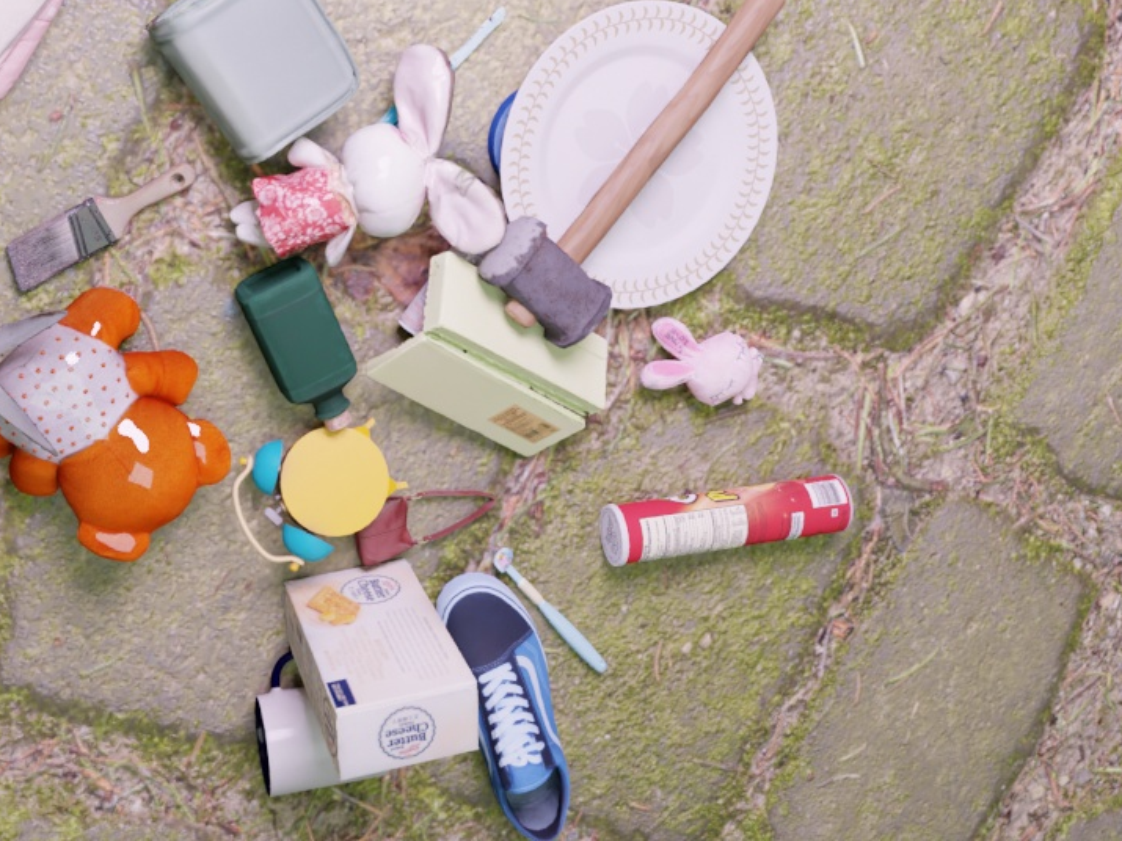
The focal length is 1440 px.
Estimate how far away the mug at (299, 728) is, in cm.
116.6
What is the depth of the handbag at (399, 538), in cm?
117.3
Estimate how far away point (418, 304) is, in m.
1.11
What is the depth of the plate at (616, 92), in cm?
113.0
